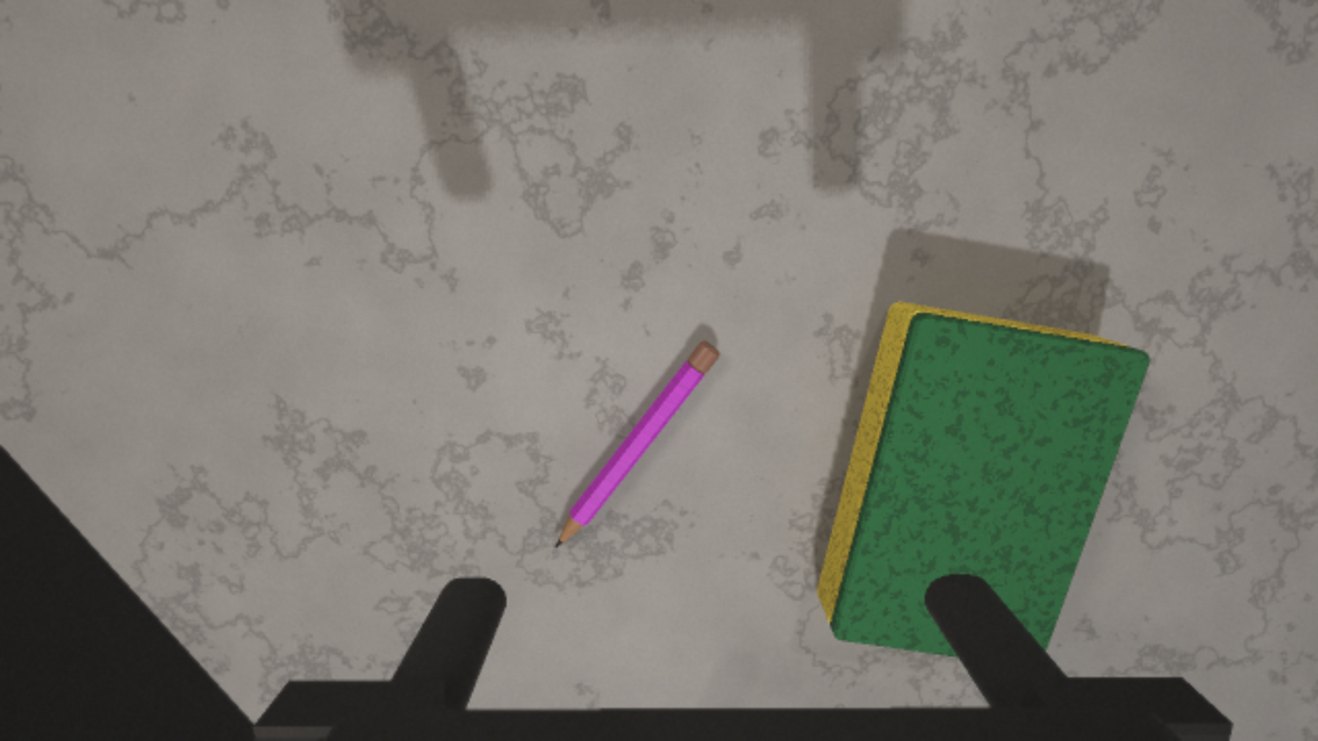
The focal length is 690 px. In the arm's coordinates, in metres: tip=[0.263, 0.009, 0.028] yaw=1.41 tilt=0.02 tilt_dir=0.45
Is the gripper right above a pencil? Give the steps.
Pencil: at (641, 439)
Where the gripper would land: (691, 441)
Offset right in the picture ~ -0.017 m
Offset up in the picture ~ 0.004 m
Picture right, in the arm's axes = (cos(yaw), sin(yaw)) = (cos(1.41), sin(1.41)) = (0.160, 0.987)
Picture up, in the arm's axes = (-sin(yaw), cos(yaw)) = (-0.987, 0.160)
Move = offset right * picture right + offset up * picture up = -0.017 * (0.160, 0.987) + 0.004 * (-0.987, 0.160) = (-0.007, -0.016) m
Goal = tip + move = (0.263, 0.009) + (-0.007, -0.016) = (0.256, -0.007) m
Length of the move = sqrt((-0.007)**2 + (-0.016)**2) = 0.017 m
Lined up (within 0.02 m)? 0.017 < 0.02, so yes
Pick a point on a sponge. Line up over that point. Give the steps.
Sponge: at (973, 470)
Where the gripper would land: (691, 441)
Offset right in the picture ~ 0.084 m
Offset up in the picture ~ -0.001 m
Picture right, in the arm's axes = (cos(yaw), sin(yaw)) = (cos(1.41), sin(1.41)) = (0.160, 0.987)
Picture up, in the arm's axes = (-sin(yaw), cos(yaw)) = (-0.987, 0.160)
Move = offset right * picture right + offset up * picture up = 0.084 * (0.160, 0.987) + (-0.001) * (-0.987, 0.160) = (0.014, 0.083) m
Goal = tip + move = (0.263, 0.009) + (0.014, 0.083) = (0.277, 0.092) m
Length of the move = sqrt(0.014**2 + 0.083**2) = 0.084 m
Already lined up (within 0.02 m)? 0.084 >= 0.02, so no
